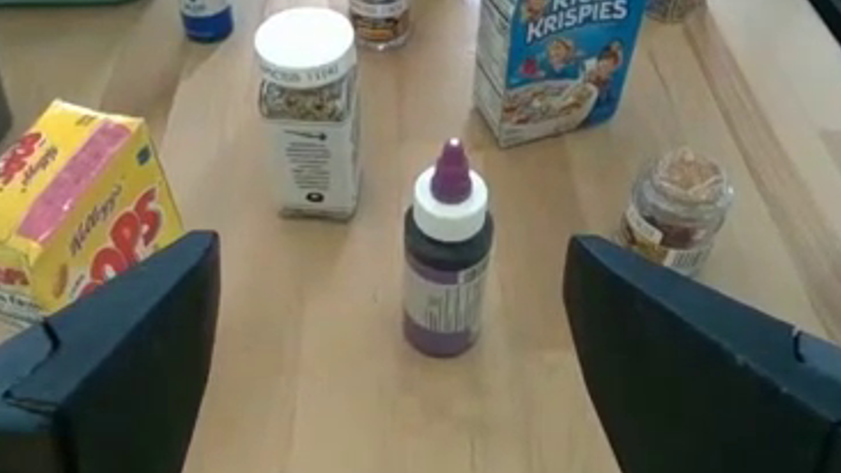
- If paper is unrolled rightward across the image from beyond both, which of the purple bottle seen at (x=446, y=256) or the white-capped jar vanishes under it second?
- the purple bottle
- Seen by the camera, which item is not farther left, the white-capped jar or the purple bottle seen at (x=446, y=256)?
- the purple bottle
